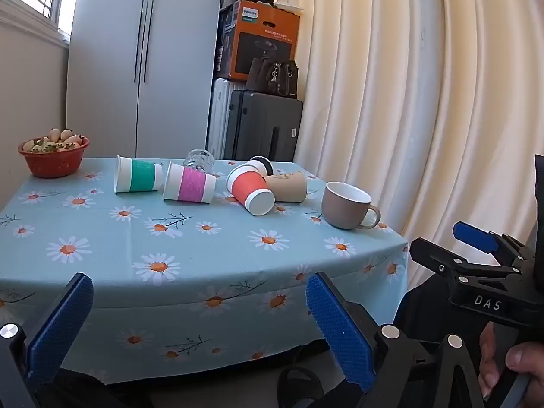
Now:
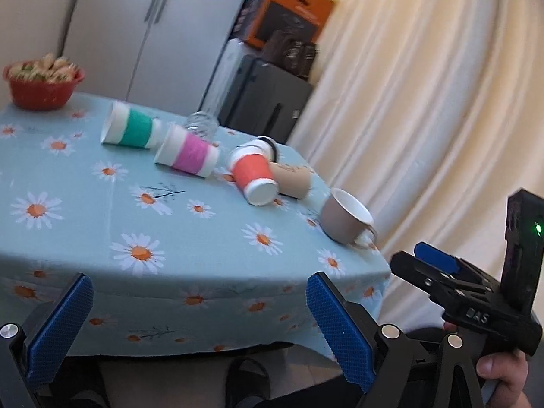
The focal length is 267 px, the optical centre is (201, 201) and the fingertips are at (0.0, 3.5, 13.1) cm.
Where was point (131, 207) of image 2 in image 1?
[147, 235]
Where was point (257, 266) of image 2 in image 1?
[265, 261]
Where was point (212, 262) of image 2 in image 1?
[222, 265]
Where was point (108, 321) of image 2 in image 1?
[145, 338]
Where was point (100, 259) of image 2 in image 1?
[124, 276]
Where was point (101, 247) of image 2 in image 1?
[124, 268]
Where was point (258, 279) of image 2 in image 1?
[268, 272]
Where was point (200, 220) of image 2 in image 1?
[208, 236]
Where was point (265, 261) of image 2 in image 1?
[273, 256]
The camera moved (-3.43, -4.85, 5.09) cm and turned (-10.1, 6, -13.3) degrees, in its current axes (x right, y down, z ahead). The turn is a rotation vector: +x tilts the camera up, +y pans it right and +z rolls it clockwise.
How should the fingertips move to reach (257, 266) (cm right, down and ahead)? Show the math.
Same point in image 1: (265, 261)
Lens distortion: small
With the camera's turn undone = (265, 261) rotated by (10.1, -6, 13.3) degrees = (225, 222)
Parallax in y = 222 - 266 = -44 px
Pixels from centre = 222 - 201 = 21 px
Depth = (focal length * move down - pixels from centre * move ahead) / parallax = (267 * (-4.85) - 21 * 5.09) / (-44) = (-1294.95 - 106.89) / (-44) = -1401.84 / (-44) = 31.9 cm
Right of the camera ≈ 6.9 cm
Down from the camera ≈ 8.0 cm
Offset = (right, down, depth) - fingertips = (6.9, 8.0, 31.9) - (0.0, 3.5, 13.1) = (6.9, 4.5, 18.8) cm
Between the fingers? no
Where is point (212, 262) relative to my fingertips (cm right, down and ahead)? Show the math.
Same point in image 1: (222, 265)
Lens distortion: small
With the camera's turn undone = (222, 265) rotated by (10.1, -6, 13.3) degrees = (184, 217)
Parallax in y = 217 - 262 = -45 px
Pixels from centre = 217 - 201 = 16 px
Depth = (focal length * move down - pixels from centre * move ahead) / parallax = (267 * (-4.85) - 16 * 5.09) / (-45) = (-1294.95 - 81.44) / (-45) = -1376.39 / (-45) = 30.6 cm
Right of the camera ≈ 1.2 cm
Down from the camera ≈ 7.1 cm
Offset = (right, down, depth) - fingertips = (1.2, 7.1, 30.6) - (0.0, 3.5, 13.1) = (1.2, 3.6, 17.5) cm
Between the fingers? no
